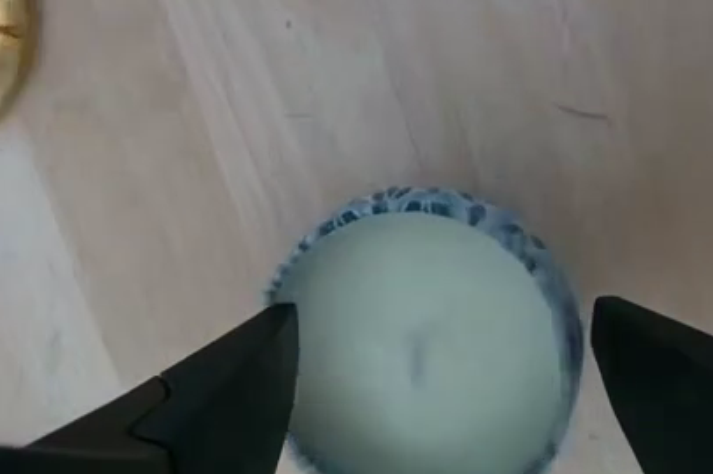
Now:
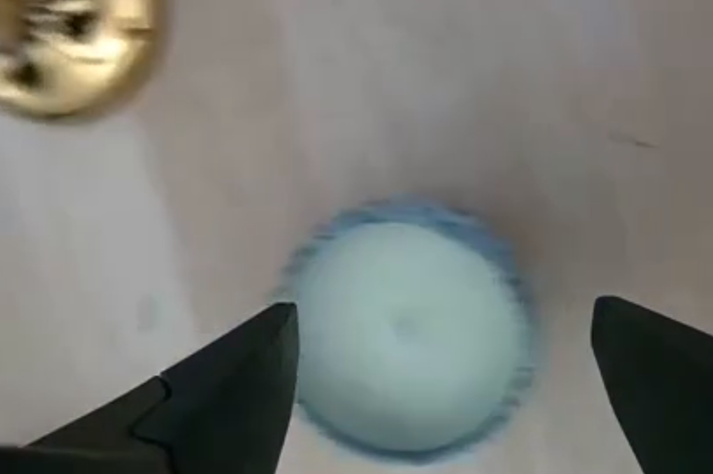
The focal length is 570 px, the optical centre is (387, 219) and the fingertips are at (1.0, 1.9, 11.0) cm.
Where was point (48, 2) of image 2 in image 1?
out of view
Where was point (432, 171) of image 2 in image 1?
[366, 170]
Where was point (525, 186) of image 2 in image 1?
[478, 175]
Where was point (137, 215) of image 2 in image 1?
[33, 241]
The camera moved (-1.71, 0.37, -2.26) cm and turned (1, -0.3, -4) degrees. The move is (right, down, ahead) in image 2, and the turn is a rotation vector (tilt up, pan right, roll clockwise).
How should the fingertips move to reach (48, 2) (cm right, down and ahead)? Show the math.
Same point in image 1: out of view, so can't triangulate
Estimated depth ~ 15.6 cm
Right of the camera = (x - centre x) * depth / focal length = (48 - 387) * 15.6 / 570 = -9.3 cm
Down from the camera = (y - centre y) * depth / focal length = (2 - 219) * 15.6 / 570 = -5.9 cm
Offset = (right, down, depth) - fingertips = (-9.3, -5.9, 15.6) - (1.0, 1.9, 11.0) = (-10.3, -7.8, 4.6) cm
Between the fingers? no
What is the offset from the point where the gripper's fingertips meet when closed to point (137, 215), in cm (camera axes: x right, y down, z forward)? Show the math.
Same point in image 1: (33, 241)
Lens distortion: small
Without the rotation = (33, 241) rotated by (-1, 0.3, 4) degrees = (36, 226)
Disparity in x = 36 - 137 = -101 px
Pixels from centre = 36 - 387 = -351 px
Depth = (focal length * move right - pixels from centre * move ahead) / disparity = (570 * (-1.71) - (-351) * (-2.26)) / (-101) = (-974.7 - 793.26) / (-101) = -1767.96 / (-101) = 17.5 cm
Right of the camera = (x - centre x) * depth / focal length = (137 - 387) * 17.5 / 570 = -7.7 cm
Down from the camera = (y - centre y) * depth / focal length = (215 - 219) * 17.5 / 570 = -0.1 cm
Offset = (right, down, depth) - fingertips = (-7.7, -0.1, 17.5) - (1.0, 1.9, 11.0) = (-8.7, -2.0, 6.5) cm
Between the fingers? no
